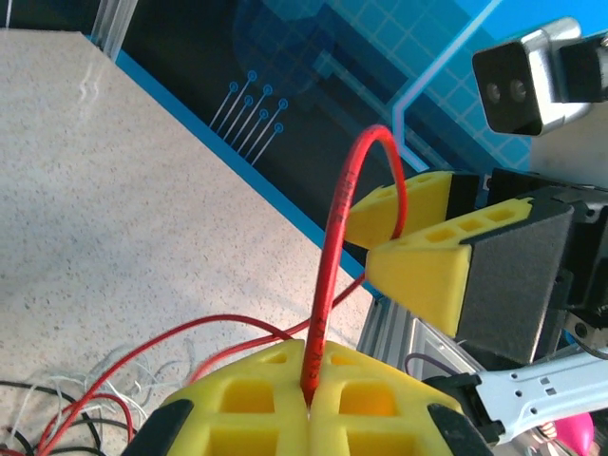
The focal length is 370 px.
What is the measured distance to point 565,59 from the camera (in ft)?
0.455

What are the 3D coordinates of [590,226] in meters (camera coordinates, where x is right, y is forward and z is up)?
(0.104, 0.132, 0.000)

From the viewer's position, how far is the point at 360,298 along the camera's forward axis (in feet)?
2.089

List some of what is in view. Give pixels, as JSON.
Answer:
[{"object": "red cable", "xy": [329, 257]}]

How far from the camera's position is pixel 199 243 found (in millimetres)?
497

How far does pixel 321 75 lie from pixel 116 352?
0.497 metres

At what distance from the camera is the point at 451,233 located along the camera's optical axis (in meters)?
0.138

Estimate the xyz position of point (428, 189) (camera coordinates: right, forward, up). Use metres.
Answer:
(0.066, 0.194, 0.020)

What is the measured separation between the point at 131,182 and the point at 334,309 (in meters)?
0.347

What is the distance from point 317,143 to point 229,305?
0.335 m

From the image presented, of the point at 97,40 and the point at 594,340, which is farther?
the point at 97,40

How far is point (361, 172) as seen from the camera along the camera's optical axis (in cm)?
65.1

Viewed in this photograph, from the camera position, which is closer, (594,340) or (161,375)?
(594,340)

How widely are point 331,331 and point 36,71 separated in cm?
56.1

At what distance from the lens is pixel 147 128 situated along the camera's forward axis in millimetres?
587

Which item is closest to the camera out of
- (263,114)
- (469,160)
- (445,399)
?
(445,399)

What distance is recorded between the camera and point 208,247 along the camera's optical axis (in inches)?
19.78

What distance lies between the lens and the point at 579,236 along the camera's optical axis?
13.6 cm
